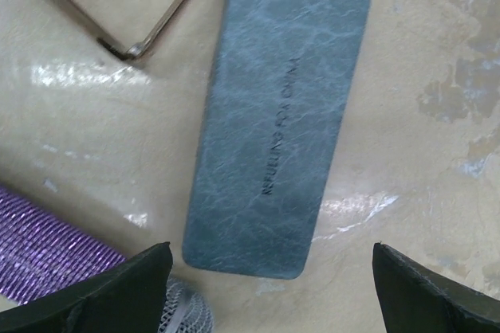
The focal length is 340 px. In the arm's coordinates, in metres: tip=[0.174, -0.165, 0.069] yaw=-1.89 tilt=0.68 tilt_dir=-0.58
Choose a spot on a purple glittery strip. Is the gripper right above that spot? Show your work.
Purple glittery strip: at (17, 251)
Spot straight below the gripper: (262, 231)
Gap right in the picture ≈ -0.111 m
Gap up in the picture ≈ -0.004 m
Picture right, in the arm's axes = (cos(yaw), sin(yaw)) = (cos(-1.89), sin(-1.89)) = (-0.314, -0.949)
Picture up, in the arm's axes = (-sin(yaw), cos(yaw)) = (0.949, -0.314)
Move = gap right × picture right + gap up × picture up = -0.111 × (-0.314, -0.949) + (-0.004) × (0.949, -0.314) = (0.031, 0.107) m
New position = tip + move = (0.174, -0.165) + (0.031, 0.107) = (0.205, -0.058) m
Length of the move = √(0.031² + 0.107²) = 0.111 m
Lined up (within 0.02 m)? 0.111 ≥ 0.02, so no
